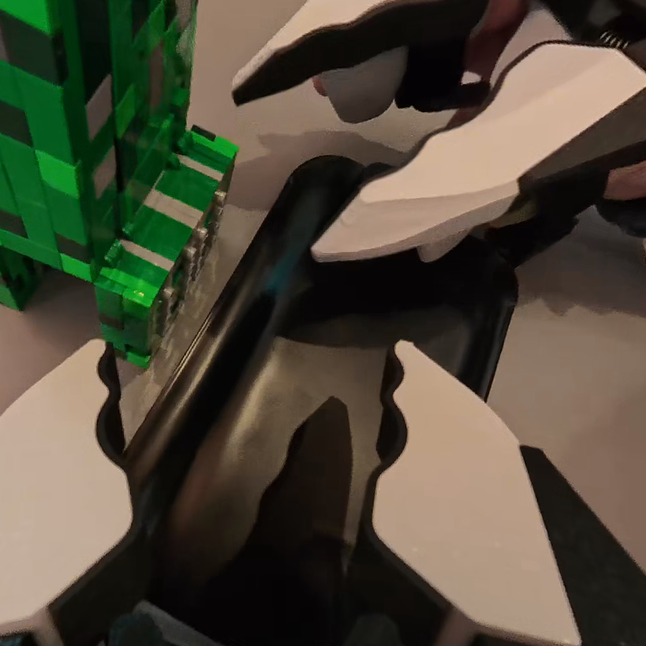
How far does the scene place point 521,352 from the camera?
0.225 metres

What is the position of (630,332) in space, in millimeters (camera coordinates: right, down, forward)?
(147, 7, 256)

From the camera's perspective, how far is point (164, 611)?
0.119 metres

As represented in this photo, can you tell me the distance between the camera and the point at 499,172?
13.5cm

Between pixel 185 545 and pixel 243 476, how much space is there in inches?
1.09

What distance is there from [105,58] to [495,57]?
0.157 m

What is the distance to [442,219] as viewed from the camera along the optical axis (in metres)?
0.137

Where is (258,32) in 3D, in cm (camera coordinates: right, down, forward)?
(-3.6, -14.7, 25.4)

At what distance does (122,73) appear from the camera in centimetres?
9.0

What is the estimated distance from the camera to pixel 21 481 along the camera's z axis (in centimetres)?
7.0

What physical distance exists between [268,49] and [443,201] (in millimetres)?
79

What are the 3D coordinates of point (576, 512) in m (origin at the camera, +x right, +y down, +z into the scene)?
(0.040, 0.031, 0.080)

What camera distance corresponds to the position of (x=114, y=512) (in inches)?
2.64

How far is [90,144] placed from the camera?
87mm

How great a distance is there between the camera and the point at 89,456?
77mm
